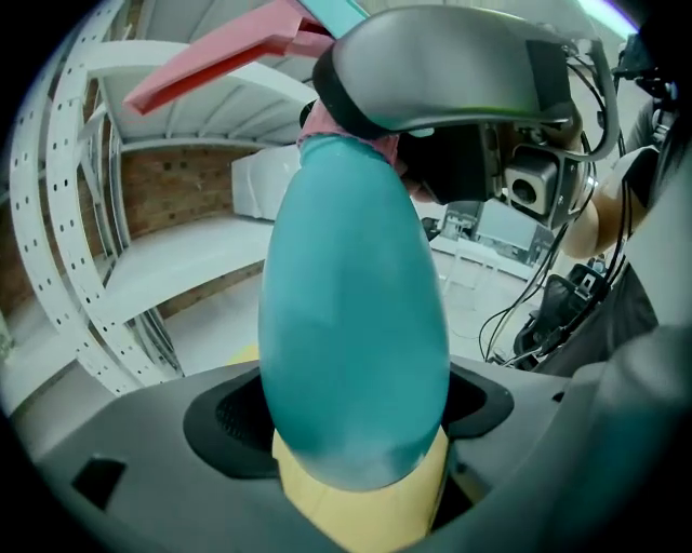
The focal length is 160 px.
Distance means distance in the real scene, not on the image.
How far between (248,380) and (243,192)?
2.478 ft

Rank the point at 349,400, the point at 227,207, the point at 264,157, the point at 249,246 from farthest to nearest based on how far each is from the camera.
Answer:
1. the point at 227,207
2. the point at 264,157
3. the point at 249,246
4. the point at 349,400

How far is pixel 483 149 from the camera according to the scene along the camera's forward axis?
0.069 meters

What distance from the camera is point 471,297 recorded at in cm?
222.1

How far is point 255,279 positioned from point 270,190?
714 millimetres

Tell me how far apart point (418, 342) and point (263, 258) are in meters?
0.444

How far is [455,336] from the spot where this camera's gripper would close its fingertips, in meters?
1.862

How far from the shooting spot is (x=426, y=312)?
5.9 cm

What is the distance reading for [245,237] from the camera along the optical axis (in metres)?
0.415

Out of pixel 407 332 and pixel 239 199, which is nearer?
pixel 407 332

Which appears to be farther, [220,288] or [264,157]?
[220,288]

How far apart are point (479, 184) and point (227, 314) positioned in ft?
3.165

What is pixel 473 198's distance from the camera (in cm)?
9.4

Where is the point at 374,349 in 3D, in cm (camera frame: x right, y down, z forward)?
(0.8, 2.4, 5.2)

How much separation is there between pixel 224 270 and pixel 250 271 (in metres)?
0.842

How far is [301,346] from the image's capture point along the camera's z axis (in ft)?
0.176

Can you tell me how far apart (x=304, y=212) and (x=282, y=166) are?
0.517m

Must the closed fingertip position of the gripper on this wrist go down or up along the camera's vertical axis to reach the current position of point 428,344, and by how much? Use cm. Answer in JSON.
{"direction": "up", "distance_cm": 2.7}

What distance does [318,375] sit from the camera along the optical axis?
0.169 feet

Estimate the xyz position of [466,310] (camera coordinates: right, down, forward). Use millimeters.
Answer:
(1538, 452, 1923)

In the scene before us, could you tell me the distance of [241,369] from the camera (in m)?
0.070

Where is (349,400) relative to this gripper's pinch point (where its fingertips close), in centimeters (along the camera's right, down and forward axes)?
(-0.9, -1.0, -6.0)

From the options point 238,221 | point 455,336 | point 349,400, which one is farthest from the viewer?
point 455,336

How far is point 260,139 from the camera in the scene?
2.256 ft

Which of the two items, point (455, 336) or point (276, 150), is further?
point (455, 336)

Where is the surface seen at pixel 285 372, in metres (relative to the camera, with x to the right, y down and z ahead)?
(-0.026, 0.037, 0.056)

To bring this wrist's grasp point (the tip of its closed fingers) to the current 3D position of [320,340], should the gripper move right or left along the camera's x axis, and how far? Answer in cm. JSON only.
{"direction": "left", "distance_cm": 1.8}
